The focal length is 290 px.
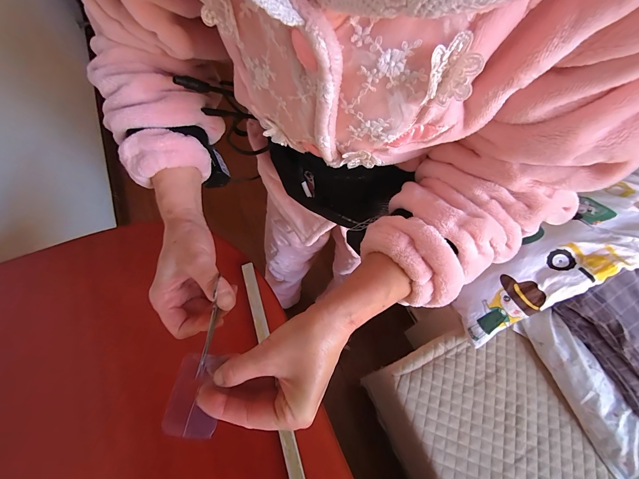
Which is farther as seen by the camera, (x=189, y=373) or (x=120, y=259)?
(x=120, y=259)

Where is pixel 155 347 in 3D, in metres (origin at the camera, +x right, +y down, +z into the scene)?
(-0.249, 0.165, 0.438)

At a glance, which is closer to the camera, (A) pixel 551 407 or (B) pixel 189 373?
(B) pixel 189 373

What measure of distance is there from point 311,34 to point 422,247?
0.16 metres

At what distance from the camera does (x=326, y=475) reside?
14.02 inches

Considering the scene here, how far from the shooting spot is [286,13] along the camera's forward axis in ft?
0.44

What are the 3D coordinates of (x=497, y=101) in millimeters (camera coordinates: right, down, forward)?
(105, -81, 170)

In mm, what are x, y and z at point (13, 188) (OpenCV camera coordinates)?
(-931, -156, 879)

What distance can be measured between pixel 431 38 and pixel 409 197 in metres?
0.14

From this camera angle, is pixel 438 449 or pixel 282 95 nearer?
pixel 282 95

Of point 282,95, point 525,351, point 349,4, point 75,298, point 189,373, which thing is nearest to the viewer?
point 349,4

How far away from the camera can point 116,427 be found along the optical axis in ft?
1.24

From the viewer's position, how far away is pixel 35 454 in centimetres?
35.3

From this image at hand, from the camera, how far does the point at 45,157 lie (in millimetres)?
1050

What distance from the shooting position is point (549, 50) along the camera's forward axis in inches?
5.42

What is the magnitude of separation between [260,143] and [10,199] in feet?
3.05

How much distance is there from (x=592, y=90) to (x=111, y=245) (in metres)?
0.62

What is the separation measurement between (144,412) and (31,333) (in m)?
0.21

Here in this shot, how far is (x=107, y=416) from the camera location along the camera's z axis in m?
0.38

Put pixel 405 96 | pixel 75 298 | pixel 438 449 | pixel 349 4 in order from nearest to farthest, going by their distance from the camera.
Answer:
1. pixel 349 4
2. pixel 405 96
3. pixel 75 298
4. pixel 438 449

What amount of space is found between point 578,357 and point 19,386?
1.00 metres

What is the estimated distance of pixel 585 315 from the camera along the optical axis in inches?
25.05

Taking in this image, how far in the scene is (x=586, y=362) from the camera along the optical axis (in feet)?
2.06
